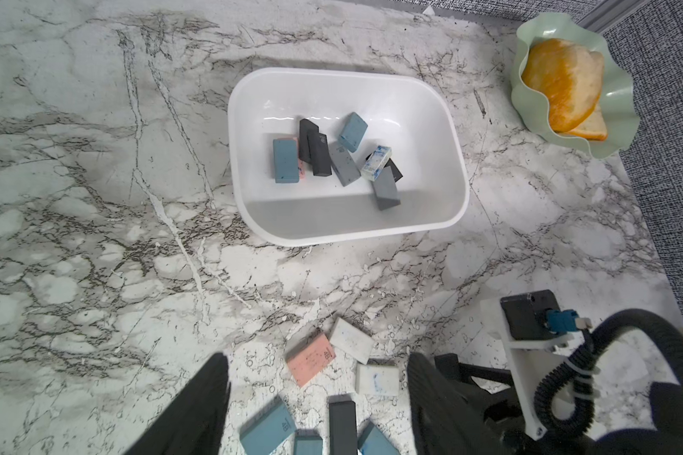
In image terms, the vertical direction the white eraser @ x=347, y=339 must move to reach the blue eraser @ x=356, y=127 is up.
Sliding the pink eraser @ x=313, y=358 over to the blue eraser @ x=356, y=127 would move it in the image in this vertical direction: up.
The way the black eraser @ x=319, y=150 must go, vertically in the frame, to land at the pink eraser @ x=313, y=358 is down.
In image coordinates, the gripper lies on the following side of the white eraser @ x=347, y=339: left.
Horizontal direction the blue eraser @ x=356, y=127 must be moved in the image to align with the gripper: left.
